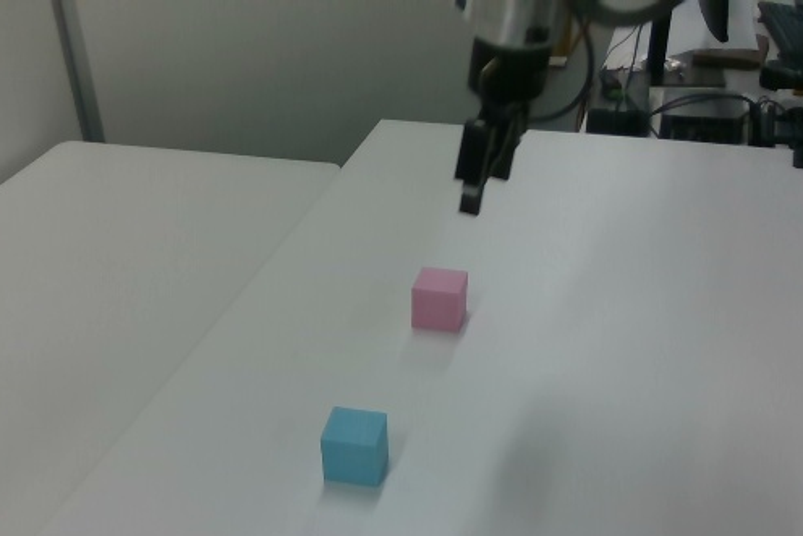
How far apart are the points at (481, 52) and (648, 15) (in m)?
0.181
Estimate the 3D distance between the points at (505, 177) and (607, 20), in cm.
28.1
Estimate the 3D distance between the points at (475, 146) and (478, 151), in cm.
0.6
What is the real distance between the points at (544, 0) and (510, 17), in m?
0.032
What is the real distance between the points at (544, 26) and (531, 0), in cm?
2.9
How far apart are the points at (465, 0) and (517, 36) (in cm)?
8.7
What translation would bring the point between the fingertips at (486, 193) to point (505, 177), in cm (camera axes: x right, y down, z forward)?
2.6, -2.3, 2.7
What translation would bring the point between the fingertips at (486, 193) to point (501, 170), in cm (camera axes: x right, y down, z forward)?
2.0, -3.0, 2.6
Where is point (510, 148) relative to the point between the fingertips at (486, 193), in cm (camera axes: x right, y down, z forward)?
2.7, -5.0, 0.7
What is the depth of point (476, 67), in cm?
94.6
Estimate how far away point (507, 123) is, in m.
0.973
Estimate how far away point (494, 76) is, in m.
0.935
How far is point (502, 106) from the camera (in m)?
0.954
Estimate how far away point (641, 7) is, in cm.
78.1
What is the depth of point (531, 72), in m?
0.931
